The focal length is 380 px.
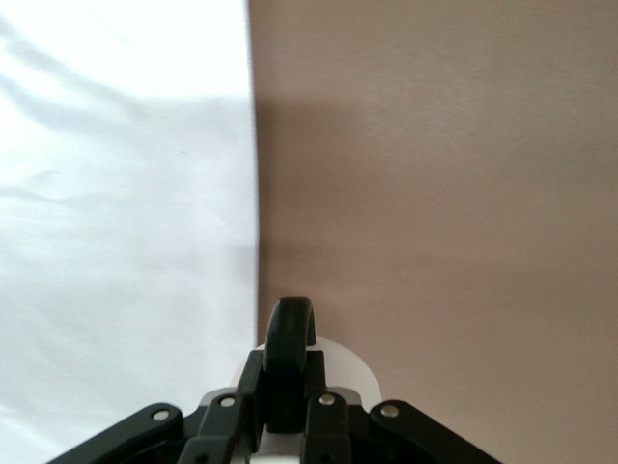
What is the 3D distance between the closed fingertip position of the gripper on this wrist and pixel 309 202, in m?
0.118

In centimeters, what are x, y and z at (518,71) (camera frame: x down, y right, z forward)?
(-9.6, 12.3, 21.9)

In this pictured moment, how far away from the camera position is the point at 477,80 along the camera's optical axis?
22.2 cm

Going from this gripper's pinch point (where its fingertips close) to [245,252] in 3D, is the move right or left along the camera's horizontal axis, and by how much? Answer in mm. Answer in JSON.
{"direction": "left", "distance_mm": 35}

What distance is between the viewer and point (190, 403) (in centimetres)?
30.4

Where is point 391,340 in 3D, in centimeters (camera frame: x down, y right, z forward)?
(8.0, 6.0, 27.8)

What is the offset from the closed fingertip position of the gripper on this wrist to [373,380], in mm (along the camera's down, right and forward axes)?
(12, 41, 17)

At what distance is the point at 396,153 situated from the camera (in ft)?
0.779

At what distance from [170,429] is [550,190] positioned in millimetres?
251

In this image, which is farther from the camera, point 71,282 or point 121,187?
point 71,282

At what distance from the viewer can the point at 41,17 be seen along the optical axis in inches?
8.71

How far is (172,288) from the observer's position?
27.3 cm

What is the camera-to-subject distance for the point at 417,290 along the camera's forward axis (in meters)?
0.265

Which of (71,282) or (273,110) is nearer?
(273,110)

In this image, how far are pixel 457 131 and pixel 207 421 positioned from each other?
0.691 ft

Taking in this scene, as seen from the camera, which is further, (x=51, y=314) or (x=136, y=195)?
(x=51, y=314)

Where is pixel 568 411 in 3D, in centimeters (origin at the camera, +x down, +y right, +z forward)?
(13.9, 20.1, 29.0)

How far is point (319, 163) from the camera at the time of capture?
0.242m

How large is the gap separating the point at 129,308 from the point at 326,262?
0.153 meters

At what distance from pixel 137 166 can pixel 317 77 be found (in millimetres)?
131

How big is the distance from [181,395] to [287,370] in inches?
8.61

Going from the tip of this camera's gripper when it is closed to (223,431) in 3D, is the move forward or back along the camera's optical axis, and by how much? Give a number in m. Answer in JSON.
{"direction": "back", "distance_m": 0.067}

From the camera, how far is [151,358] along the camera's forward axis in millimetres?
293

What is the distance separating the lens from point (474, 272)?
259 mm

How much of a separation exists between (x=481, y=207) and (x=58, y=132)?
0.924 ft
